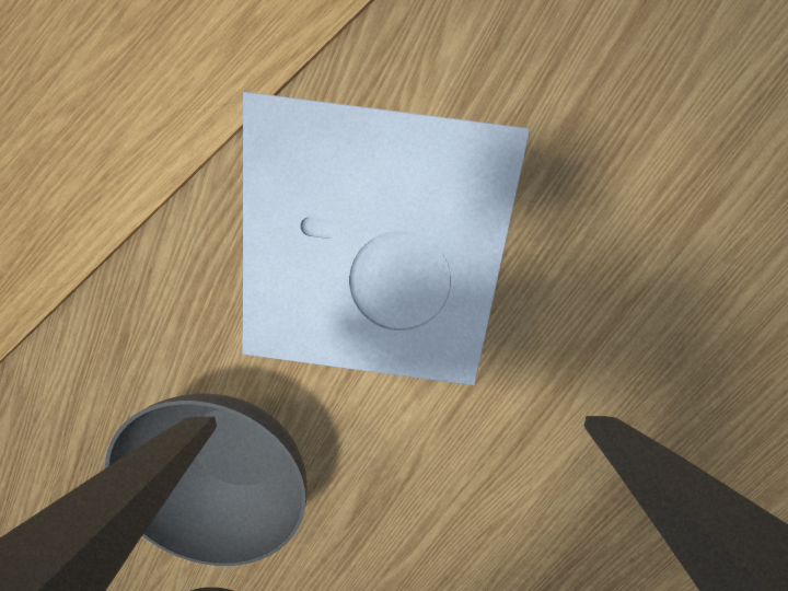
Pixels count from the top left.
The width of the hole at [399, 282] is 5.3 cm.
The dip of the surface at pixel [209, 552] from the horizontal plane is 77°.
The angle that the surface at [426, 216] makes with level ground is 0°.
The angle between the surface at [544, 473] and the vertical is 90°.
